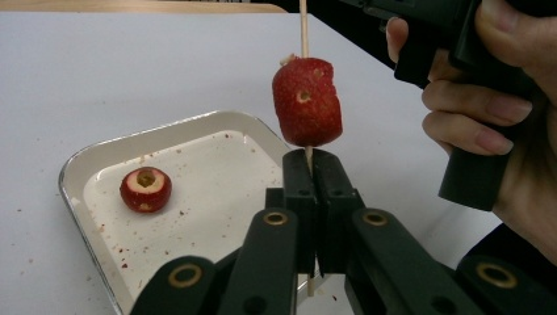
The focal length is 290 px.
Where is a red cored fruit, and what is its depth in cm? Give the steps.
Pixel: (146, 187)
Edges: (145, 167), (145, 211)
Size in the image = 211 - 167 = 44 px
Actual size: about 2.8 cm
Depth = focal length * actual size / size in the image = 290 * 2.8 / 44 = 18.5 cm
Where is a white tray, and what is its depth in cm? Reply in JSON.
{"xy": [217, 150], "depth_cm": 23.4}
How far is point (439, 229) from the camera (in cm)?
24.4
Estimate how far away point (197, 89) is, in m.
0.290
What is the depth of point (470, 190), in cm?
14.0
